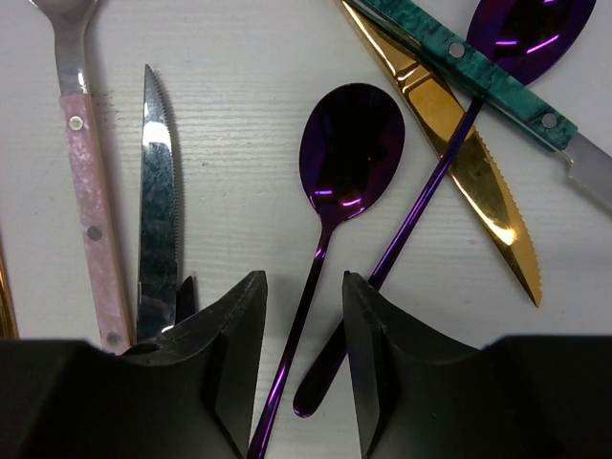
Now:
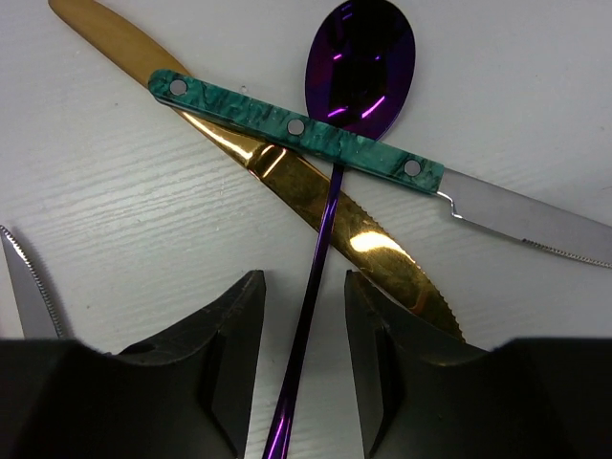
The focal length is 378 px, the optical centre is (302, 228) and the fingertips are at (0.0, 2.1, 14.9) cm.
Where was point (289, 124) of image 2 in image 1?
[451, 46]
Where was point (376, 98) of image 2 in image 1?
[548, 36]
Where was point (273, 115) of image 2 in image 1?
[439, 32]
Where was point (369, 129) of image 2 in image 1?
[523, 71]
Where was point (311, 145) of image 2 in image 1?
[465, 72]
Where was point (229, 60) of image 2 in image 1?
out of view
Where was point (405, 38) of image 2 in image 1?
out of view
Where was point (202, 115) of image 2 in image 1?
[373, 14]
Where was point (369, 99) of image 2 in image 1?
[540, 36]
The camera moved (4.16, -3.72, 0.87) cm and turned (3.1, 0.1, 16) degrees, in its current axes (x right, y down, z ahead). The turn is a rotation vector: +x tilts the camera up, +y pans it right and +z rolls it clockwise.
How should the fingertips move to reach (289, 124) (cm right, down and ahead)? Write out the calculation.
In image 1: (451, 46)
Lens distortion: small
Corrected for the turn = (451, 46) rotated by (-3.1, -0.1, -16) degrees = (395, 38)
Parallax in x = 395 − 289 = 106 px
Pixels from centre = 395 − 302 = 93 px
Depth = (focal length × move right − pixels from centre × move ahead) ÷ parallax = (378 × 4.16 − 93 × 0.87) ÷ 106 = (1572.48 − 80.91) ÷ 106 = 1491.57 ÷ 106 = 14.1 cm
Right of the camera = (x − centre x) × depth ÷ focal length = (289 − 302) × 14.1 ÷ 378 = -0.5 cm
Down from the camera = (y − centre y) × depth ÷ focal length = (124 − 228) × 14.1 ÷ 378 = -3.9 cm
From the fingertips = (right, down, depth) − fingertips = (-0.5, -3.9, 14.1) − (0.0, 2.1, 14.9) = (-0.5, -6.0, -0.8) cm
Between the fingers? no
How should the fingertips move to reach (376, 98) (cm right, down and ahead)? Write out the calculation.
In image 1: (548, 36)
Lens distortion: small
Corrected for the turn = (548, 36) rotated by (-3.1, -0.1, -16) degrees = (482, 3)
Parallax in x = 482 − 376 = 106 px
Pixels from centre = 482 − 302 = 180 px
Depth = (focal length × move right − pixels from centre × move ahead) ÷ parallax = (378 × 4.16 − 180 × 0.87) ÷ 106 = (1572.48 − 156.6) ÷ 106 = 1415.88 ÷ 106 = 13.4 cm
Right of the camera = (x − centre x) × depth ÷ focal length = (376 − 302) × 13.4 ÷ 378 = 2.6 cm
Down from the camera = (y − centre y) × depth ÷ focal length = (98 − 228) × 13.4 ÷ 378 = -4.6 cm
From the fingertips = (right, down, depth) − fingertips = (2.6, -4.6, 13.4) − (0.0, 2.1, 14.9) = (2.6, -6.7, -1.5) cm
Between the fingers? no
